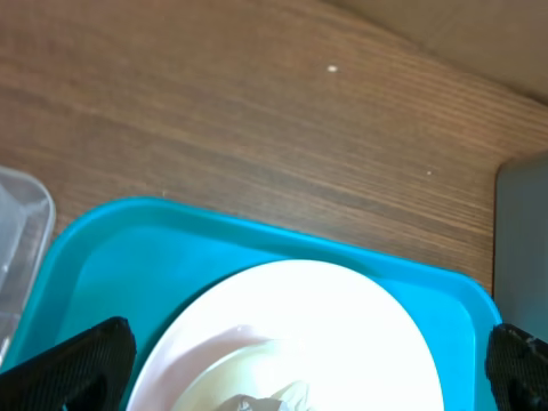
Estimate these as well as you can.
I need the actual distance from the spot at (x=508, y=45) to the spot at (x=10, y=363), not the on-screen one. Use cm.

40.1 cm

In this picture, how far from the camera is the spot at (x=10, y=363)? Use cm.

18.7 cm

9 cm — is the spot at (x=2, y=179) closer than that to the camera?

nope

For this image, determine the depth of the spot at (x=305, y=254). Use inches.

9.6 in

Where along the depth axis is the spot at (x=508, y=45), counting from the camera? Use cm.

29.5 cm

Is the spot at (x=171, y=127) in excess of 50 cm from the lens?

nope

